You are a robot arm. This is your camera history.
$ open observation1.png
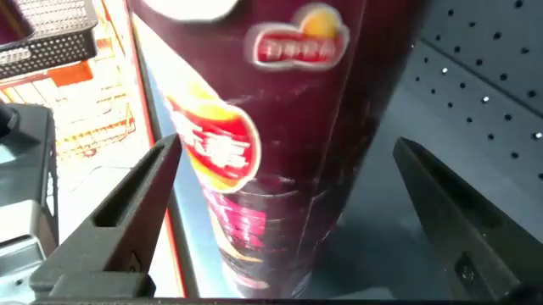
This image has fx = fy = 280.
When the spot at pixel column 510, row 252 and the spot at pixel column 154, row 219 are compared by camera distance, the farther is the spot at pixel column 154, row 219.
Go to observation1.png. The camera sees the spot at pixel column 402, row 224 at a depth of 24.4 cm.
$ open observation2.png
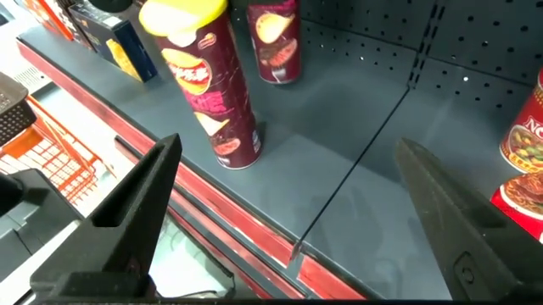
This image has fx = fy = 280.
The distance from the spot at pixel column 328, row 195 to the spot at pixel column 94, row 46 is 53.9 cm.
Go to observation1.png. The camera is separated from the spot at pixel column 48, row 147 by 41.8 cm.
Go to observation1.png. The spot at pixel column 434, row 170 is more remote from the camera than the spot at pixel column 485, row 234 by 2.4 cm.
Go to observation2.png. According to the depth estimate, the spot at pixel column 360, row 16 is 39.8 cm from the camera.
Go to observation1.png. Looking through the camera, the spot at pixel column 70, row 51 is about 58.0 cm away.
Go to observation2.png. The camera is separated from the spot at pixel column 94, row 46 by 55.4 cm.
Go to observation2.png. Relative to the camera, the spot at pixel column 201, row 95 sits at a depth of 26.8 cm.
